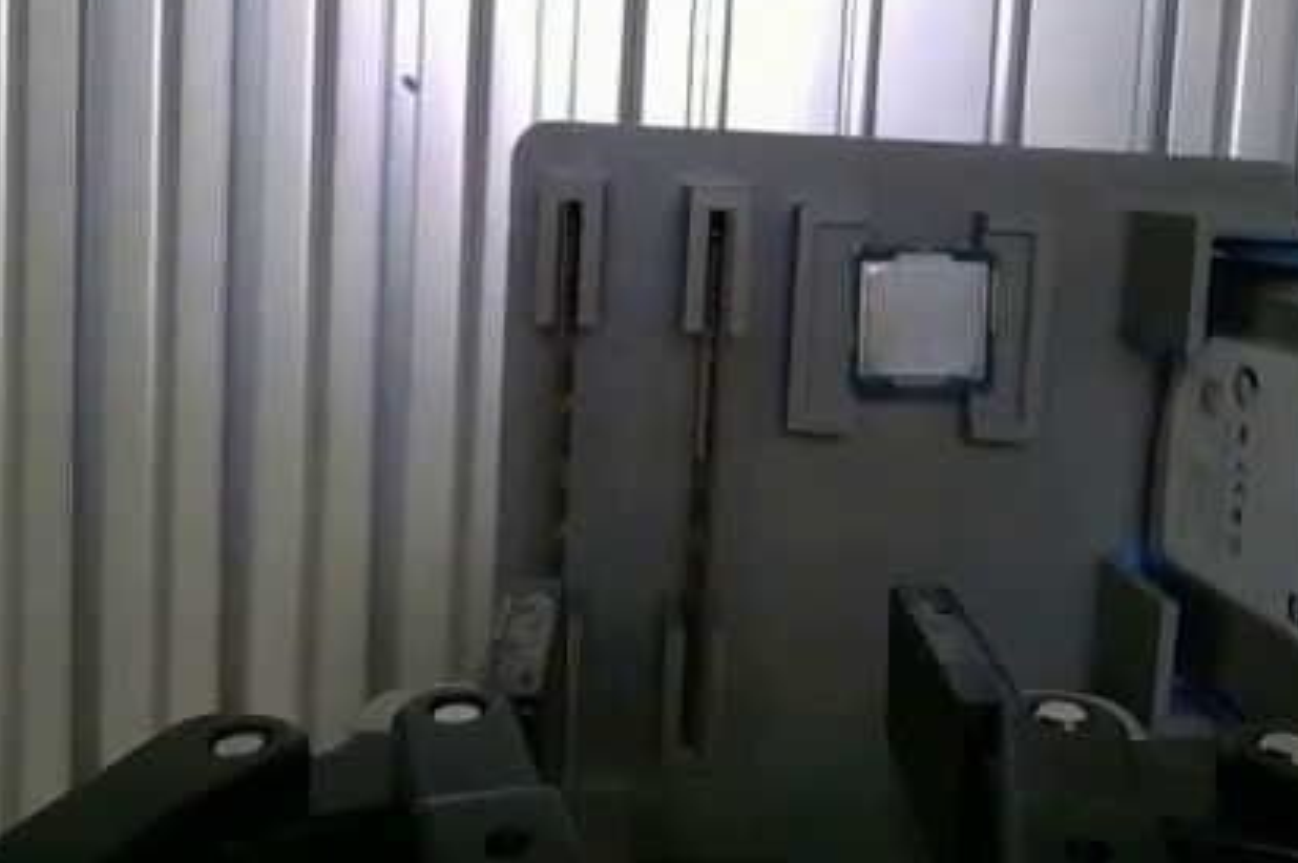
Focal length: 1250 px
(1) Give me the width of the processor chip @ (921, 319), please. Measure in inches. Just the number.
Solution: 1.3
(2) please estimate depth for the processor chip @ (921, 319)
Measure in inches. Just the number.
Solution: 12.2
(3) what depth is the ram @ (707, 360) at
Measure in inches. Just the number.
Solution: 12.4
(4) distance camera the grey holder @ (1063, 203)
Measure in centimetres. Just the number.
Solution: 32.1
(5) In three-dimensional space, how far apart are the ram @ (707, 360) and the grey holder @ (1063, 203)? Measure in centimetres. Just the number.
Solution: 10.1
